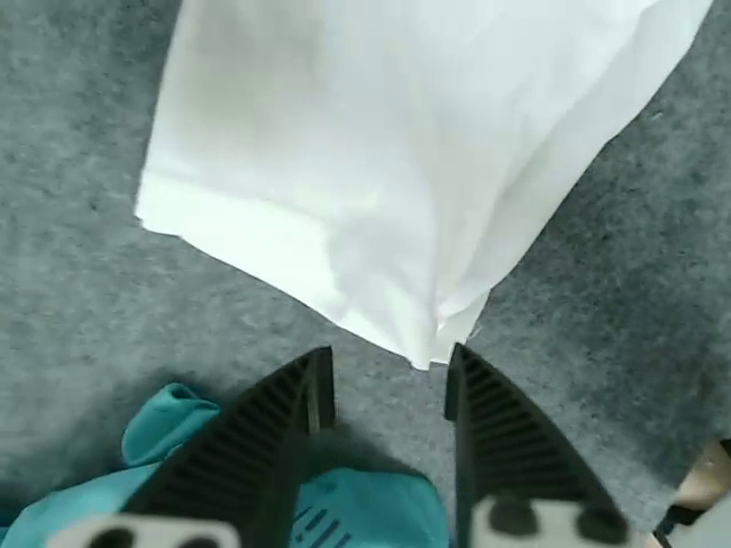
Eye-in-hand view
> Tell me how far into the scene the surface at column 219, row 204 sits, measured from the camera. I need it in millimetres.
201 millimetres
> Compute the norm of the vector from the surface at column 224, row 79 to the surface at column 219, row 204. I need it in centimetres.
4.6 centimetres
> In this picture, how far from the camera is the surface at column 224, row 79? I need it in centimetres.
18.5 centimetres
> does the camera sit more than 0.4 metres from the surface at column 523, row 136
no
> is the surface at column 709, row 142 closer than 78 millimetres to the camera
no
